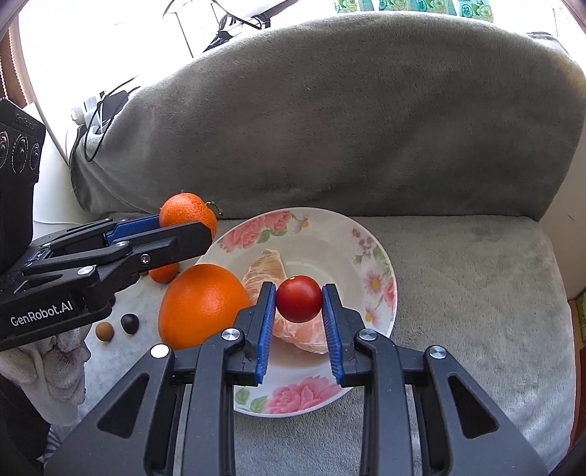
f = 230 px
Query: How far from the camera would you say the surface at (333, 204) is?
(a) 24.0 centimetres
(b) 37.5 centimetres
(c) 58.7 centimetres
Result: a
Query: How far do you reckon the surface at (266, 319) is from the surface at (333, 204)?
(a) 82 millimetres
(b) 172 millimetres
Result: b
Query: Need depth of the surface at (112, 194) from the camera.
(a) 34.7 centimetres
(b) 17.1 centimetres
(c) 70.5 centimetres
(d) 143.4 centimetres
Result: a
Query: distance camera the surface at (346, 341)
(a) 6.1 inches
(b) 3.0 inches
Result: b
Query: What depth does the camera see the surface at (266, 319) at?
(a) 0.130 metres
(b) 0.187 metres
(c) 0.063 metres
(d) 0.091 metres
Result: d
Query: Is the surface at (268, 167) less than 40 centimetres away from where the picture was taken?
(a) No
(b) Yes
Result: b
